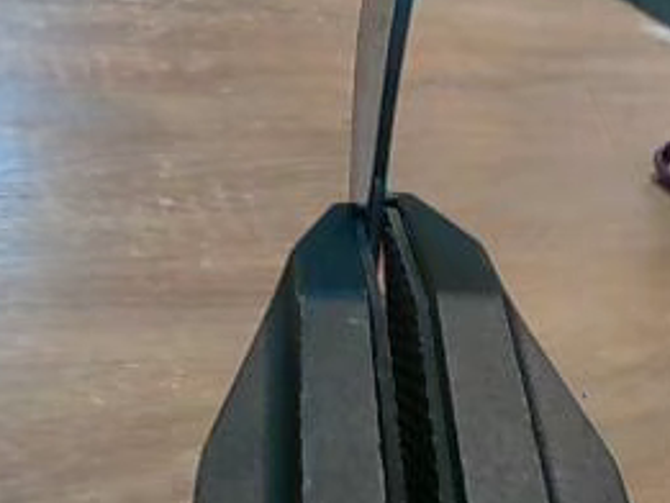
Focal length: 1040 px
Estimate the distance between the camera and the spot at [468, 265]. Roughly is fine. From where the picture was taken, the spot at [468, 265] is about 9 cm away.
What is the true 3D distance from the spot at [504, 458] to the spot at [198, 103]? Roughly is fine. Going straight from the spot at [504, 458] to the spot at [198, 103] covers 44 cm.
distance camera the spot at [198, 103]
Roughly is fine. The camera is separated from the spot at [198, 103] by 50 cm.
How far are the spot at [406, 393] and the spot at [73, 291] from each other? Roughly is fine. The spot at [406, 393] and the spot at [73, 291] are 29 cm apart.
does the spot at [201, 50] sit further than 120 cm away from the lens nope
How far from the camera would you say the spot at [406, 393] is? Roughly is fine. The camera depth at the spot at [406, 393] is 8 cm.
What distance is there between the spot at [188, 116] and the spot at [201, 50]? Roughly is fine. Measured point to point, the spot at [188, 116] and the spot at [201, 50] are 9 cm apart.
